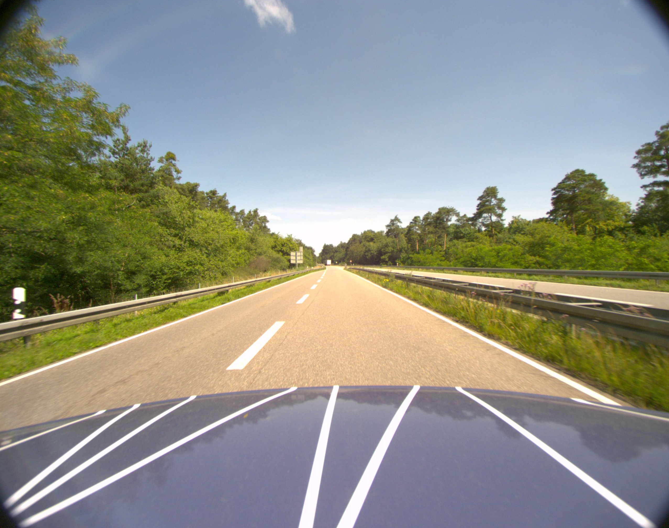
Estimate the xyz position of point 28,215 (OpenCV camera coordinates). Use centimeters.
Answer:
(-889, -142, 704)

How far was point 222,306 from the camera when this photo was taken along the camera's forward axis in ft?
34.7

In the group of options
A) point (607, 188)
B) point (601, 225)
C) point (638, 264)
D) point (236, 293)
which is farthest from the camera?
point (601, 225)

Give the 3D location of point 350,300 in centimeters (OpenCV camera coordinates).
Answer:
(76, 168, 1096)

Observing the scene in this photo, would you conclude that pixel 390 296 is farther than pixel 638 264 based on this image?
No

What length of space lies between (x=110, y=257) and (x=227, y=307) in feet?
14.3

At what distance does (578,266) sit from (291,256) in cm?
3881

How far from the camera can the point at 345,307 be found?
9.15 meters

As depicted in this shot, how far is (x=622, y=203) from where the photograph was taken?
47.7 metres

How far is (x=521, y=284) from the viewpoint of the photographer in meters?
14.6

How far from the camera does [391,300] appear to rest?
34.9 feet

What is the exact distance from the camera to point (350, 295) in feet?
41.8

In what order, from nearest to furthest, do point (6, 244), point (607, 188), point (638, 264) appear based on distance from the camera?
point (6, 244) → point (638, 264) → point (607, 188)

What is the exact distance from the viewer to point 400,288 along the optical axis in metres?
12.5

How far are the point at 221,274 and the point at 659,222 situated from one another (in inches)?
2739

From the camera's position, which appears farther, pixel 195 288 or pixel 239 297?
pixel 195 288

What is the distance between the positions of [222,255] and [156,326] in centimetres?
2350

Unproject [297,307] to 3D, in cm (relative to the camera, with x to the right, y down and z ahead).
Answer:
(-146, 174, 941)

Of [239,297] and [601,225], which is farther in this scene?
[601,225]

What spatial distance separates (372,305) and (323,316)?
2.59m

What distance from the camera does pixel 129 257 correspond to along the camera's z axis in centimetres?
1463

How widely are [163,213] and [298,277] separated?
15512 mm

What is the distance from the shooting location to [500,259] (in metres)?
24.7
